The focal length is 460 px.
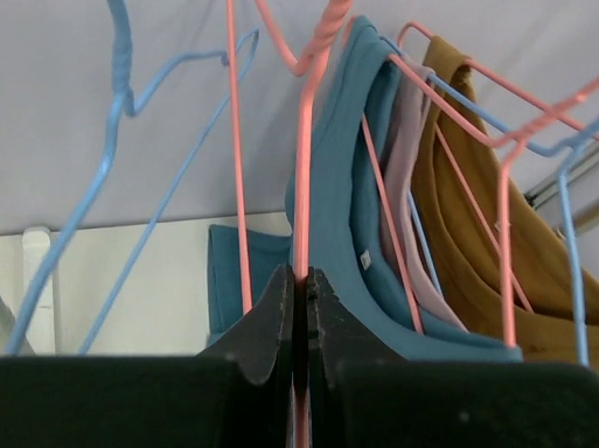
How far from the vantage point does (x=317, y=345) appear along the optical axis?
8.3 cm

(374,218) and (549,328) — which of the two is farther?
(374,218)

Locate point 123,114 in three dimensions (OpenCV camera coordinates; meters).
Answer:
(-0.162, -0.101, 0.421)

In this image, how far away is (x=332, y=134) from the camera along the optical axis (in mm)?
392

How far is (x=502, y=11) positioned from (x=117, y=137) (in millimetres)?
390

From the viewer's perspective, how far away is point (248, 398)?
4.3 cm

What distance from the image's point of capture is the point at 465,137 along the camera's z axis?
36.2cm

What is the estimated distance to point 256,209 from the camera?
654mm

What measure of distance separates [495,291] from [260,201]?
0.366 metres

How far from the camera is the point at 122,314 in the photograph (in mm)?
544

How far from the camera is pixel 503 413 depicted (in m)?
0.031

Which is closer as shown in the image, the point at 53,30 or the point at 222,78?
the point at 53,30

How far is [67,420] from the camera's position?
0.103 feet

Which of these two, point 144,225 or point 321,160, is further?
point 144,225

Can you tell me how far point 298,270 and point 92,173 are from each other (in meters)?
0.416

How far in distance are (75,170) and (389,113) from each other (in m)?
0.333

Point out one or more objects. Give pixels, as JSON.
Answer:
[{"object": "empty blue hanger", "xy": [112, 109]}, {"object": "empty pink hanger", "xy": [307, 167]}]

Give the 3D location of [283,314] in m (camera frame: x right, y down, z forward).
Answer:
(-0.004, 0.020, 0.100)
